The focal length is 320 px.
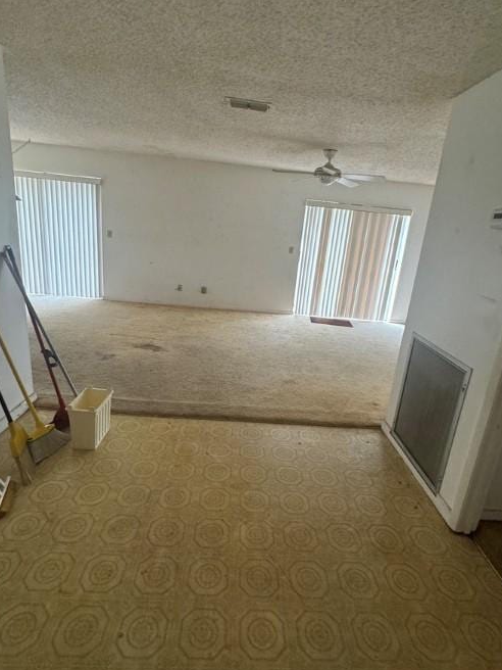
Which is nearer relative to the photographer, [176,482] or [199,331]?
[176,482]

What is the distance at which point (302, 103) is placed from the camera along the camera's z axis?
229 centimetres

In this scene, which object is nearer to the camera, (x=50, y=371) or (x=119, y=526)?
(x=119, y=526)

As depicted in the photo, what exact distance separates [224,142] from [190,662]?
163 inches

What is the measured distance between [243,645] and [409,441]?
158 cm

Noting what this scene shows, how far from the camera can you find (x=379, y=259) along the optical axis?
555 centimetres

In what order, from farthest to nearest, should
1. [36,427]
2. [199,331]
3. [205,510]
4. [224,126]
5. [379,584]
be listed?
[199,331] → [224,126] → [36,427] → [205,510] → [379,584]

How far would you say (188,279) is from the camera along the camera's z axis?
5517 mm

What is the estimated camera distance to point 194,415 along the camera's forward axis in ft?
8.32

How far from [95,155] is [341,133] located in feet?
12.9

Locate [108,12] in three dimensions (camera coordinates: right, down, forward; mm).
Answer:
(-659, -1494, 1463)

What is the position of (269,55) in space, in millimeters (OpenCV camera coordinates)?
(103, -1513, 1702)

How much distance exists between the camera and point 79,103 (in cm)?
278

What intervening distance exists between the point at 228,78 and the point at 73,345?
2.96m

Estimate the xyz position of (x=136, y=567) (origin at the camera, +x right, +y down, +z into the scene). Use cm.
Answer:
(-49, 99, 142)

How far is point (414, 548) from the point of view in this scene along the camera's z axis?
162 centimetres

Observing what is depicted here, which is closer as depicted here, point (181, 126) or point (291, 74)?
point (291, 74)

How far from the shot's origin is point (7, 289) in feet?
6.98

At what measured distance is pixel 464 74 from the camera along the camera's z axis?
1666 millimetres

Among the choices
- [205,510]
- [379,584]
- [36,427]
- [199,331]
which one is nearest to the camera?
[379,584]

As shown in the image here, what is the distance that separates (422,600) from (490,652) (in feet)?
0.79

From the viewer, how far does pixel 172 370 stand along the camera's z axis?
3.26m

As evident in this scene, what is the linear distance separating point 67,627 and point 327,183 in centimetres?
395
